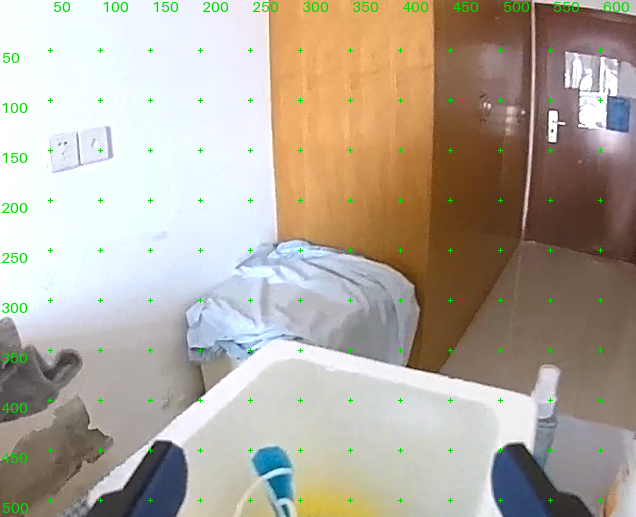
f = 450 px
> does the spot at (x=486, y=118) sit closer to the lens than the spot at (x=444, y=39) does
no
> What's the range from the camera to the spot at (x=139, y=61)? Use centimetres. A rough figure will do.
106 cm
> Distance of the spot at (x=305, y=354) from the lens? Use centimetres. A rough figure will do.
29 cm
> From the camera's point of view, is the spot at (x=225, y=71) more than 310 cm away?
no
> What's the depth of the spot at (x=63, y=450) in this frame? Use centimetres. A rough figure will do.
99 cm
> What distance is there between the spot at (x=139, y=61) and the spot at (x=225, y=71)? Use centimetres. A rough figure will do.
33 cm
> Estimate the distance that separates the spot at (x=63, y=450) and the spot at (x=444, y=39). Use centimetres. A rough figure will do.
161 cm
